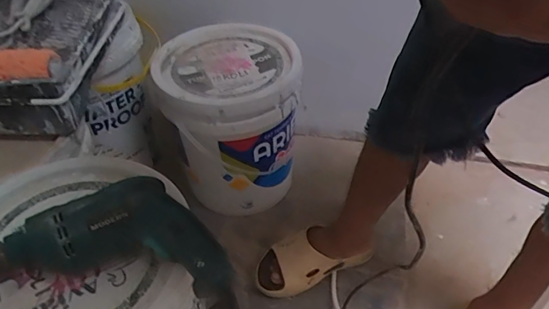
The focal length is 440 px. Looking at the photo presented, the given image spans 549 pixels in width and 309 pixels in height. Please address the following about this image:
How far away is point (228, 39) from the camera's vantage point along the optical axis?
1005 millimetres

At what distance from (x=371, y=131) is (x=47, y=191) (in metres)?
0.488

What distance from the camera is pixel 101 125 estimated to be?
3.073 feet

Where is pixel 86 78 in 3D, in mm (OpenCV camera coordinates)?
(-316, -128, 747)

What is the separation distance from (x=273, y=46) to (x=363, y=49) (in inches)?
12.80

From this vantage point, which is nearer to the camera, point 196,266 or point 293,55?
point 196,266

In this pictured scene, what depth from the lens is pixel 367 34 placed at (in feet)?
3.839

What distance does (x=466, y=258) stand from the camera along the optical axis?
3.159ft

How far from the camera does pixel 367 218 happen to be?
824mm

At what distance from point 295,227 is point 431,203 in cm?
32.5

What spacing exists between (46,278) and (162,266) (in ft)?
0.432

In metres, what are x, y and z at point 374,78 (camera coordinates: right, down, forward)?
(0.271, -0.207, 1.208)

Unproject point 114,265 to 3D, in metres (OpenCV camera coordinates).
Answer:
(-0.187, 0.130, 0.519)

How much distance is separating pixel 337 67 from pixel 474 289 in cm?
60.3

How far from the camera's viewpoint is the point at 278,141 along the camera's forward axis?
91.3 centimetres

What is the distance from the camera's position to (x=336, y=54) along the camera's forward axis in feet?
3.716

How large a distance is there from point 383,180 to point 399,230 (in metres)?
0.260

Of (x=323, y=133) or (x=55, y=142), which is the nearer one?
(x=55, y=142)

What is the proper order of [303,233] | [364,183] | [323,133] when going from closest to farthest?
[364,183], [303,233], [323,133]

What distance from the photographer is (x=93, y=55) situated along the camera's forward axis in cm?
77.6

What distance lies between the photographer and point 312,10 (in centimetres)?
107.9

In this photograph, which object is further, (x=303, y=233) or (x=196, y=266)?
(x=303, y=233)

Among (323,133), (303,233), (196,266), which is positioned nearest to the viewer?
(196,266)
